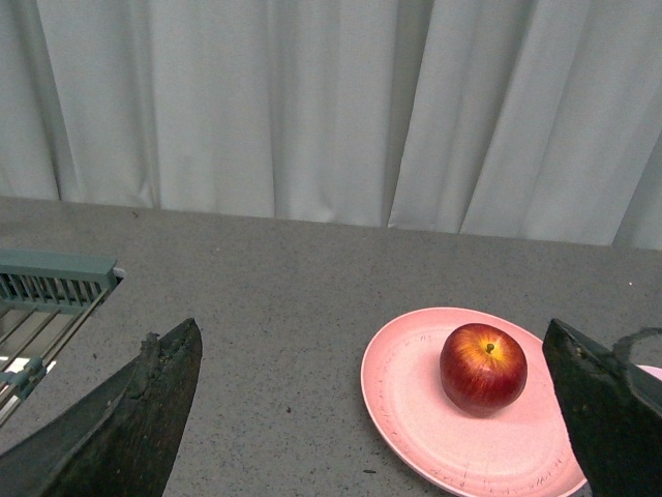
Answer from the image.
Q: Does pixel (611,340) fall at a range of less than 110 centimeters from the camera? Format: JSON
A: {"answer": true}
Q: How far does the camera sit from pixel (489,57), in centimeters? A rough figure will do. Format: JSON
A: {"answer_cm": 57}
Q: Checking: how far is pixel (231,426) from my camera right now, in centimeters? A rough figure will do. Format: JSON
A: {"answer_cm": 39}
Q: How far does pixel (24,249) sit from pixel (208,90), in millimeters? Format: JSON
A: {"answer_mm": 379}
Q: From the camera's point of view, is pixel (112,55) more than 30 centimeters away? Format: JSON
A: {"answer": true}
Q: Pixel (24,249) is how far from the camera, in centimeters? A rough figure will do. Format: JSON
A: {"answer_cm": 64}
